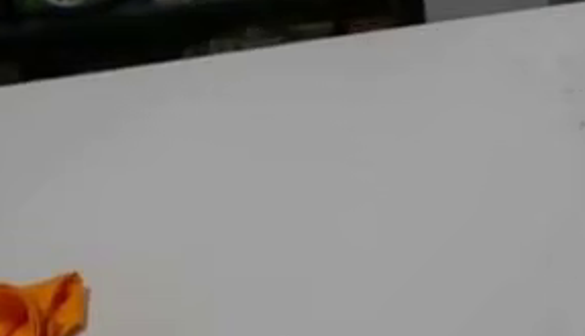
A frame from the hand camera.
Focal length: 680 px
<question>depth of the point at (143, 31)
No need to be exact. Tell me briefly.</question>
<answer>It's about 226 cm away.</answer>
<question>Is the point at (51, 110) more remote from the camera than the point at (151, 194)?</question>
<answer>Yep.</answer>
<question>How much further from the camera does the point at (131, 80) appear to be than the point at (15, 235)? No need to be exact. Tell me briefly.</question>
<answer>Just about 18 cm.</answer>
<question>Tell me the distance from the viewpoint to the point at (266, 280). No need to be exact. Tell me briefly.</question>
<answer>Around 43 cm.</answer>
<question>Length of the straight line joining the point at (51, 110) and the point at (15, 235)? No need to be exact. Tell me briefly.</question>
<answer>21 cm or so.</answer>
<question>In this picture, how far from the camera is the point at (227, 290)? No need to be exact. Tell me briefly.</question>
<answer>About 43 cm from the camera.</answer>
